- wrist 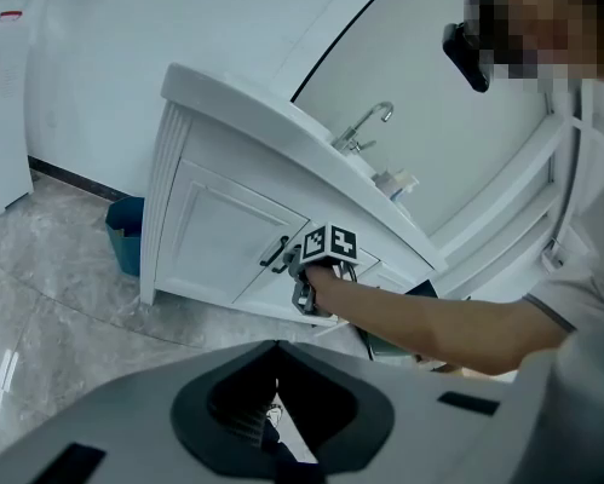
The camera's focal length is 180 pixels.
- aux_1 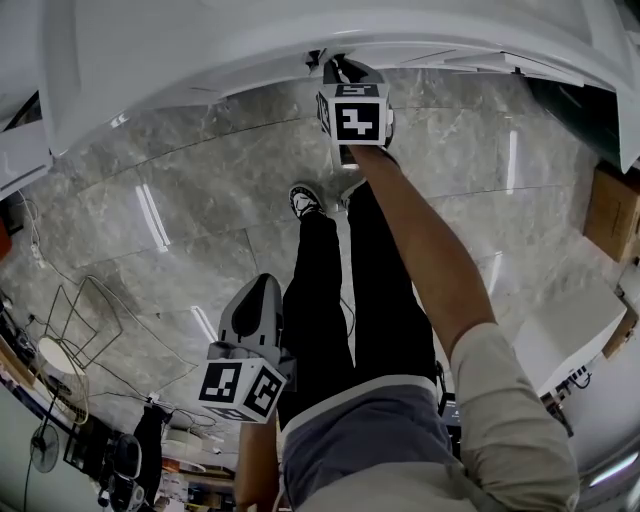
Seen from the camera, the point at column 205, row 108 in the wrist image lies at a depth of 19.3 cm.
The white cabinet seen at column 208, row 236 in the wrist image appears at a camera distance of 39.9 cm.
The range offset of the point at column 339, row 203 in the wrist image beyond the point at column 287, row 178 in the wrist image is 5.9 cm.
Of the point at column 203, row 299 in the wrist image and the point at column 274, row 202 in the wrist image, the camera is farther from the point at column 203, row 299 in the wrist image.
